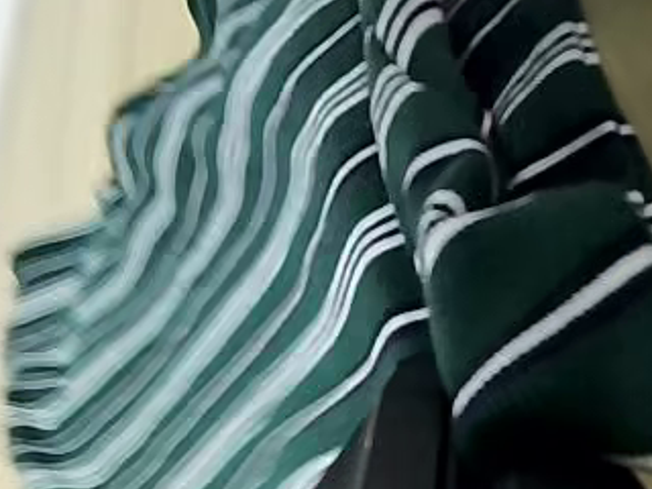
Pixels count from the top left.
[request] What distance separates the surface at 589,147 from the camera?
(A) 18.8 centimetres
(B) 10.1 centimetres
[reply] B
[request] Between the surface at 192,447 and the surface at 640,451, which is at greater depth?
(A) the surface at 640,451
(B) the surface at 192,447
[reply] B
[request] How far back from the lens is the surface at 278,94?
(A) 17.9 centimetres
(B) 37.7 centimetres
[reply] A
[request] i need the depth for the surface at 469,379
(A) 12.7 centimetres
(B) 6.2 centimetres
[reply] B
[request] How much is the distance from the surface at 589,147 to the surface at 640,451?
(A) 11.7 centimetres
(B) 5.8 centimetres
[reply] B
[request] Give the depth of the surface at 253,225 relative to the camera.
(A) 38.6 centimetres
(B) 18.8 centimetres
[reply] B
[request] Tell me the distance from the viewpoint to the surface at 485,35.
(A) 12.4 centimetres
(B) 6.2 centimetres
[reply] A
